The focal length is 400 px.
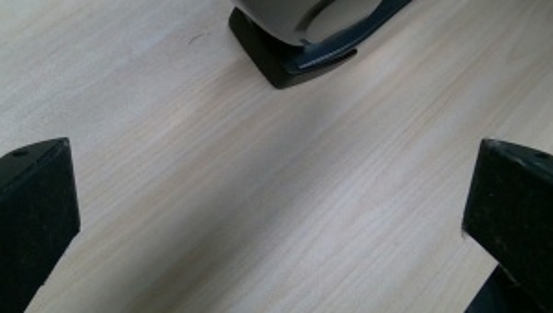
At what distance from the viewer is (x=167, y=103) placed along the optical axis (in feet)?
0.564

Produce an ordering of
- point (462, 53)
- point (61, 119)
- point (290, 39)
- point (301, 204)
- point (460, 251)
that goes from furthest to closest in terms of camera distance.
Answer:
point (462, 53) → point (460, 251) → point (301, 204) → point (61, 119) → point (290, 39)

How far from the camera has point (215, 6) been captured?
0.193m

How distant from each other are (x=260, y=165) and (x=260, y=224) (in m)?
0.026

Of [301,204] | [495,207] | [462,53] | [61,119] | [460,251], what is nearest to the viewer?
[495,207]

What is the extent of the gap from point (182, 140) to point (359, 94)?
9.4 cm

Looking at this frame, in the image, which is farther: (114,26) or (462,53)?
(462,53)

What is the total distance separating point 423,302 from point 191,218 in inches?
4.46

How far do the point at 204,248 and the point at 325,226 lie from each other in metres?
0.055

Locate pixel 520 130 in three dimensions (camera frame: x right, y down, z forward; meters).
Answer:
(0.138, -0.015, 0.237)

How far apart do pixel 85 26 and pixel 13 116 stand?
5.0cm

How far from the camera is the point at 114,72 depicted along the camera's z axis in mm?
168

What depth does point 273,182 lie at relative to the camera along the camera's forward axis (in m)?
0.179

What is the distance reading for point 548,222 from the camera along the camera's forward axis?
7.8cm

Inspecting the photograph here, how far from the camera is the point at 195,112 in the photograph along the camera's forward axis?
175 mm

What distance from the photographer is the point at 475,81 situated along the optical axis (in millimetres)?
236

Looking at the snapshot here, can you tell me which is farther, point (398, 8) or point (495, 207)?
point (398, 8)

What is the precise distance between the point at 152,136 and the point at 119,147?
14mm

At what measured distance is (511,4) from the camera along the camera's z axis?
0.866ft

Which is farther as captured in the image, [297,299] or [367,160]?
[367,160]

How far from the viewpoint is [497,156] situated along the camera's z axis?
0.086 metres

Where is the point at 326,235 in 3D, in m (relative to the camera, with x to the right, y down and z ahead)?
(0.022, 0.035, 0.181)

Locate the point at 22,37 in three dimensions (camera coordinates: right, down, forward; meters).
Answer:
(-0.107, -0.050, 0.159)
